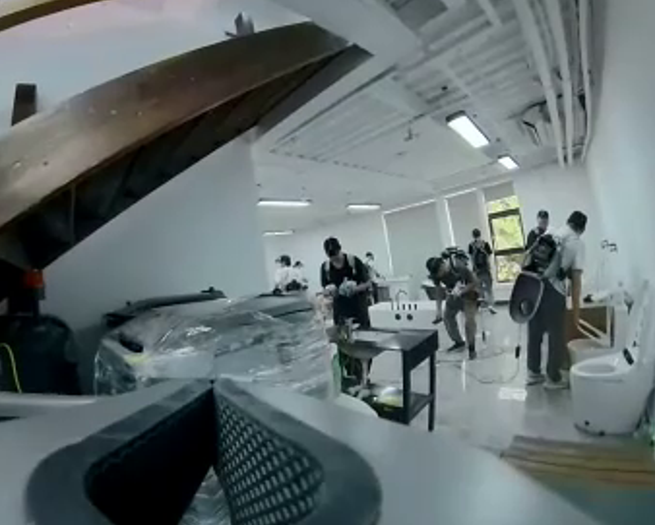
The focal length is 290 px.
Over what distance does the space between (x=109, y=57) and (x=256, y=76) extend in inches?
73.24

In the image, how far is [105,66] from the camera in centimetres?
151.1

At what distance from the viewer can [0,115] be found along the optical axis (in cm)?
93.7

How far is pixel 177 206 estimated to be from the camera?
1818 mm

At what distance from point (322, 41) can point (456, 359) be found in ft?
12.398

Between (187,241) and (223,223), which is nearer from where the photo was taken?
(187,241)

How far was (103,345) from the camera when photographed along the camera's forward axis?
69.9cm

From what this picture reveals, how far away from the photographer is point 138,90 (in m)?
0.556

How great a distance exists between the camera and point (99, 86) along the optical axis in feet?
1.579

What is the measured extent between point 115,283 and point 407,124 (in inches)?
123.02

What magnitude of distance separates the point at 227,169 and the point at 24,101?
164.4 centimetres

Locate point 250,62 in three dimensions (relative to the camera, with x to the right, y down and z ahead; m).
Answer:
(-0.217, -0.687, 0.855)

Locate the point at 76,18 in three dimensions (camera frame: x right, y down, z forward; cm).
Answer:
(-185.8, -206.7, 130.3)

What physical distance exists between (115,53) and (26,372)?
244.8 cm

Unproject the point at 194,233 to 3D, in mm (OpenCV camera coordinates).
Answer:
(-929, -203, 1922)

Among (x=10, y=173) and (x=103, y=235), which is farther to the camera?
(x=103, y=235)

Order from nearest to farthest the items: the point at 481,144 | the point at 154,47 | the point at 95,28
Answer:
the point at 95,28 → the point at 154,47 → the point at 481,144

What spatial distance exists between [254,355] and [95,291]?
1.312 m

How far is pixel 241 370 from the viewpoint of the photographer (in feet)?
2.220

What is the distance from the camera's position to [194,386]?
3.69 inches

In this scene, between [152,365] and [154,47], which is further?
[154,47]

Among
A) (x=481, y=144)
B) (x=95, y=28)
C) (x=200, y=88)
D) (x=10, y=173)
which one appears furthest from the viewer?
(x=481, y=144)

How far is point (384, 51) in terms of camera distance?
5.172 ft
